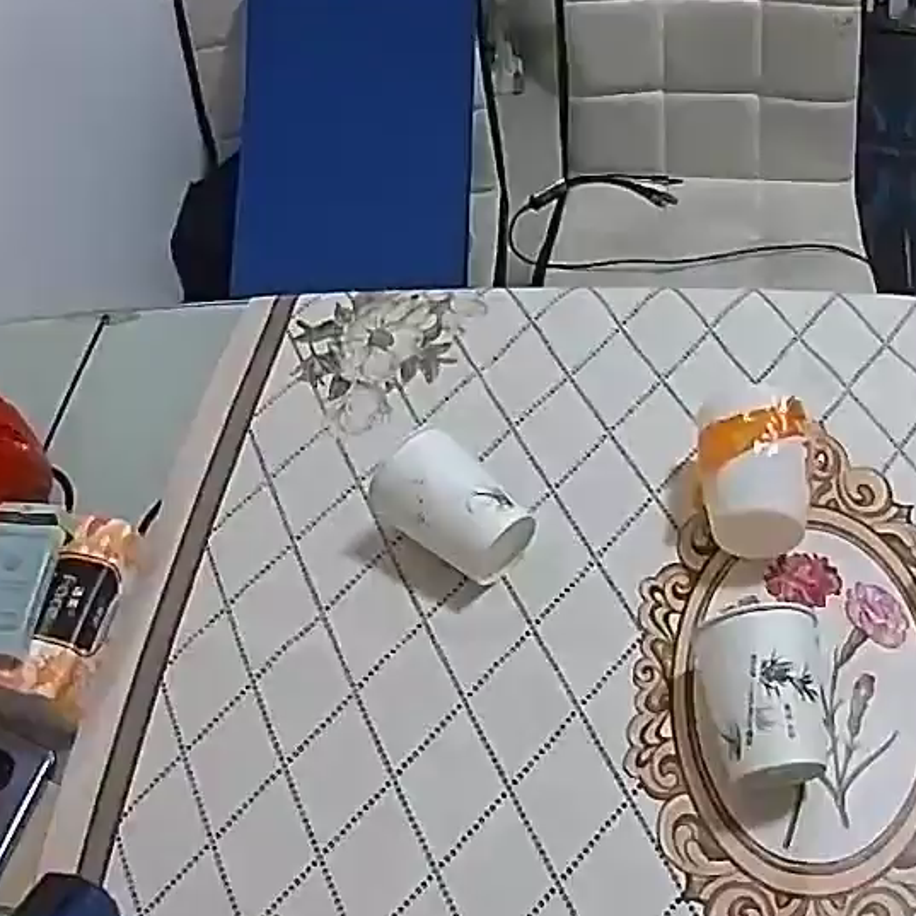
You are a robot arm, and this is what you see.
To shift a zoomed-in viewing window from the orange-and-white cup near <759, 434> over to the white cup near <427, 486>, would the window move left or right?
Answer:
left
Would it be a mistake to describe the orange-and-white cup near <759, 434> as being to the left of the white cup near <427, 486> in this photo?
Answer:
yes
